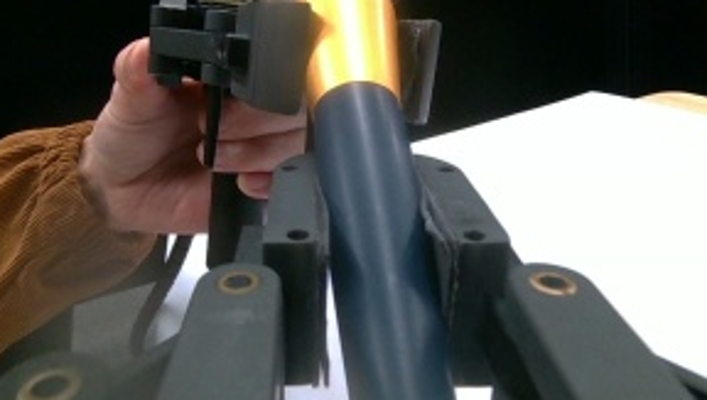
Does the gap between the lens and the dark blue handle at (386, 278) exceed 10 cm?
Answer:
No
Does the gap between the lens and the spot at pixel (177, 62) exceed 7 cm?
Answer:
Yes
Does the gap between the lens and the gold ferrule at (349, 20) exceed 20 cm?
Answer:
No
